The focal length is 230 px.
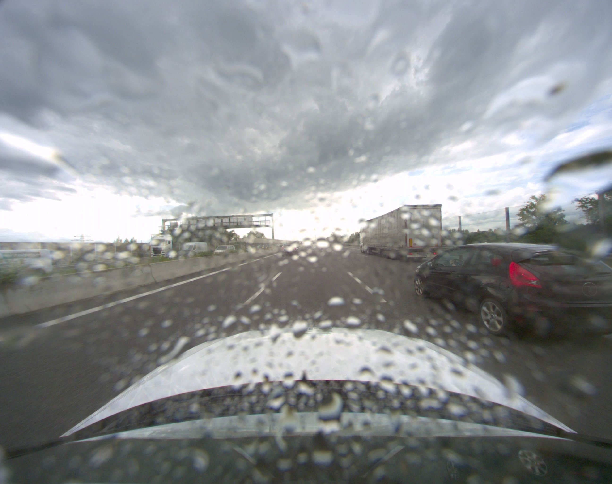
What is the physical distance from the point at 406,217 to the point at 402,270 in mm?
5514

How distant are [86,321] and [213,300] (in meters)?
2.52

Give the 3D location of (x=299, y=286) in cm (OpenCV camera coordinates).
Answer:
(-37, 156, 795)

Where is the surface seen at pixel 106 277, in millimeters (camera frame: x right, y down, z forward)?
(-6570, 1161, 7381)

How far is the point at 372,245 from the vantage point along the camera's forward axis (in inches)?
984

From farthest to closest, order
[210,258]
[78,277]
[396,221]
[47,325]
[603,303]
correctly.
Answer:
[396,221] > [210,258] > [78,277] > [47,325] > [603,303]

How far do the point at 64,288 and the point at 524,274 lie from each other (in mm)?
10055

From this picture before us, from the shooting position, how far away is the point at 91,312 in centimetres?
535

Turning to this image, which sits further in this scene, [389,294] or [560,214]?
[560,214]

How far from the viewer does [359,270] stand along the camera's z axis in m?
12.1

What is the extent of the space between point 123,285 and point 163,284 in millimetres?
1375

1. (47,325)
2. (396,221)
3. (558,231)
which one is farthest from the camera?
(558,231)

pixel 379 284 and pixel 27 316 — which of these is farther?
pixel 379 284

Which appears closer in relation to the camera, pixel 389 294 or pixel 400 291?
pixel 389 294

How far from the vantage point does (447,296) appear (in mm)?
4898

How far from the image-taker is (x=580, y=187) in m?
25.6

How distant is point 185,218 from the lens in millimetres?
52161

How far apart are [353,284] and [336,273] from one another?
3.10m

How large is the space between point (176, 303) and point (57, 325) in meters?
2.12

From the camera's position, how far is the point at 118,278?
308 inches

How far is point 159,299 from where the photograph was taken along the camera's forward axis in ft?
21.2

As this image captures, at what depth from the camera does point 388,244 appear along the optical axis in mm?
19705

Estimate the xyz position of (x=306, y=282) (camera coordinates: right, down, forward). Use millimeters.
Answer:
(-139, 1571, 8831)
